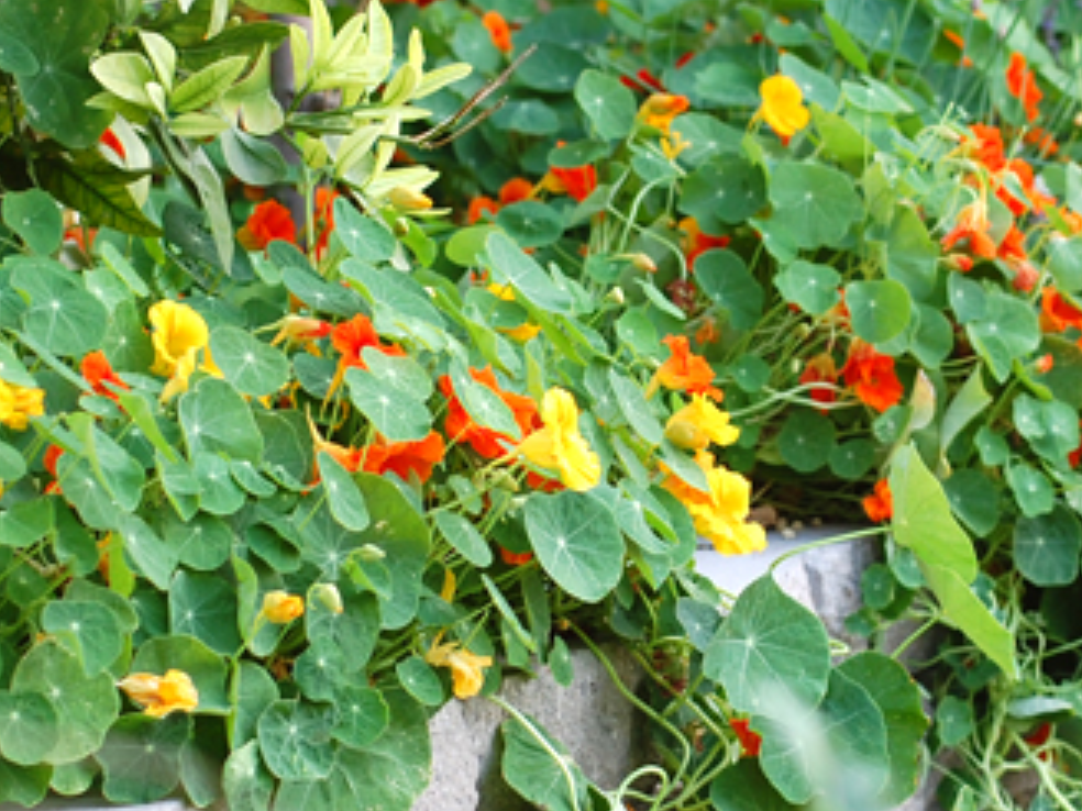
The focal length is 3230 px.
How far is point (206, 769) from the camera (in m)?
1.423
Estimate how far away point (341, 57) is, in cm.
164.4
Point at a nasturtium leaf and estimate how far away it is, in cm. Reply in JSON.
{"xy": [361, 786], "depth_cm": 144.4}
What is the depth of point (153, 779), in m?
1.413
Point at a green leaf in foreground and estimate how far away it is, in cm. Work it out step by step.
Position in the image: (945, 555)
Edges: (895, 456), (1011, 677)
Size in the image = √((1011 - 895)² + (677 - 456)²) = 250 px
True size ≈ 12.8 cm
Distance = focal length · true size / size in the image = 3230 · 12.8 / 250 = 165.4 cm
